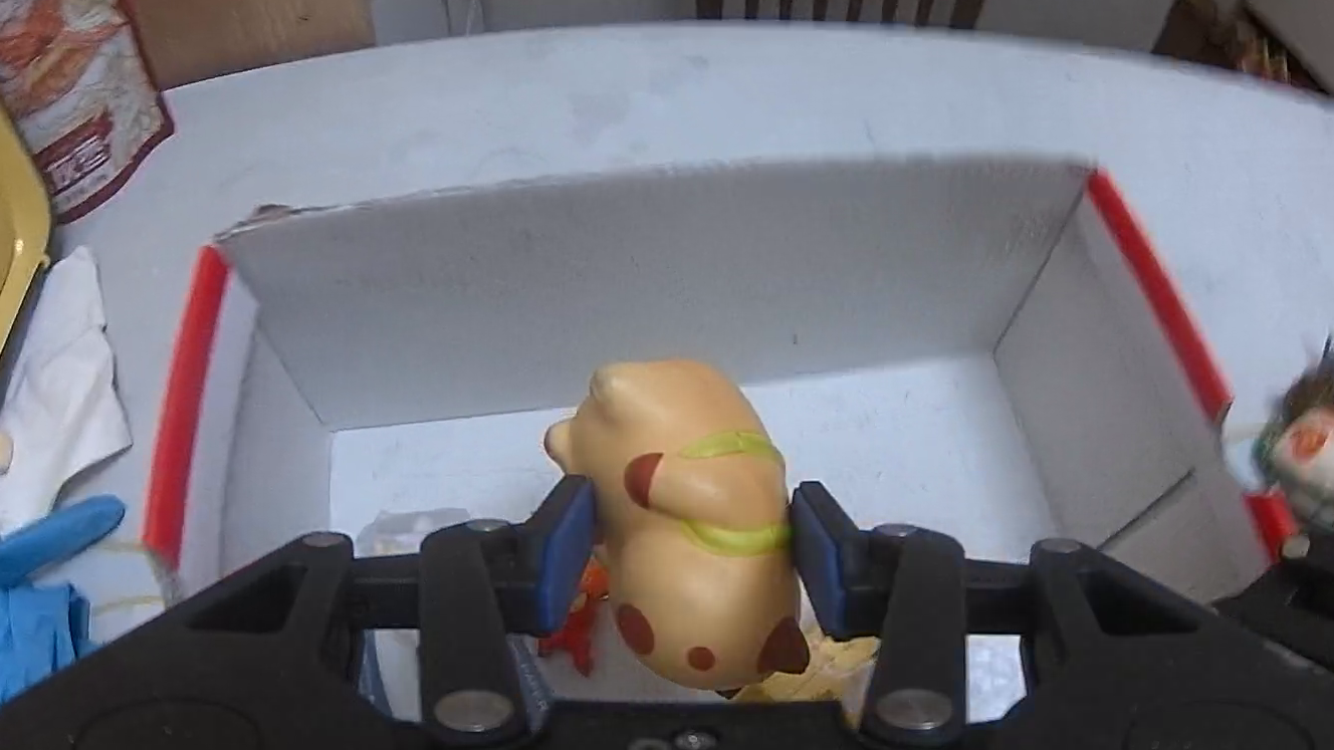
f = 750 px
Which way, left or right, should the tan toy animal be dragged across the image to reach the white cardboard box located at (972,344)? right
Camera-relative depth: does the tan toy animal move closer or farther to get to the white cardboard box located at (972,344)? farther
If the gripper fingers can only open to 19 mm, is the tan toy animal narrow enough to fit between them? no
